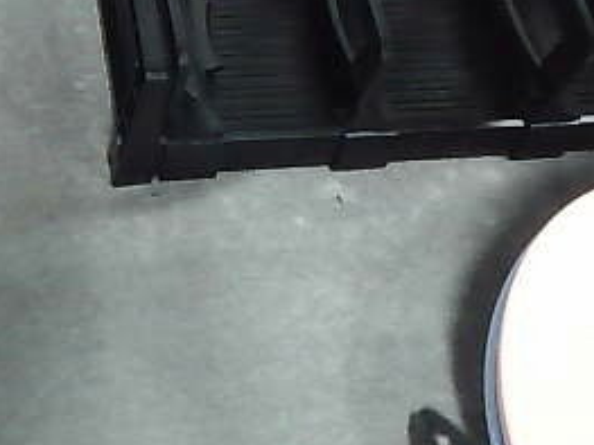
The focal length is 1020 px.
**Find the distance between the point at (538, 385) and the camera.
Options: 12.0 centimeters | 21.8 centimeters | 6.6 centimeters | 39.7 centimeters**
39.7 centimeters

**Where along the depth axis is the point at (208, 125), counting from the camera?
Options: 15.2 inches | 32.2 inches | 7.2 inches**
15.2 inches

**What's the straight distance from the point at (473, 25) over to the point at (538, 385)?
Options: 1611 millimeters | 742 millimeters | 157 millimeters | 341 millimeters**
157 millimeters

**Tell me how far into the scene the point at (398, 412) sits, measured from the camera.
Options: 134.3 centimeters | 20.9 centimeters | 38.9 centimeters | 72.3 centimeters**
38.9 centimeters

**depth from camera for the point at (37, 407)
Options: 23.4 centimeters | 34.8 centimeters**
34.8 centimeters

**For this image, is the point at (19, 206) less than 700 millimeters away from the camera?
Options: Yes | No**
Yes

